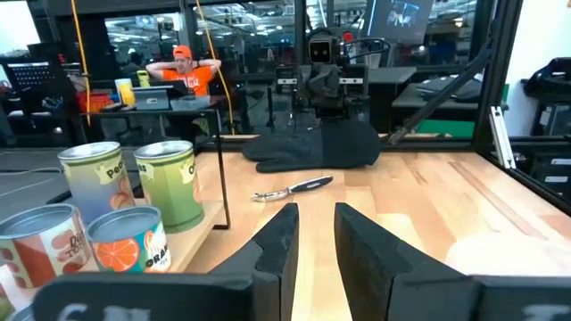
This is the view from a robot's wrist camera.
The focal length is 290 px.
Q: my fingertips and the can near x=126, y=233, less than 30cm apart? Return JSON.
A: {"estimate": true}
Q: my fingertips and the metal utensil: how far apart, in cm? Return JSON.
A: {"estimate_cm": 44.0}
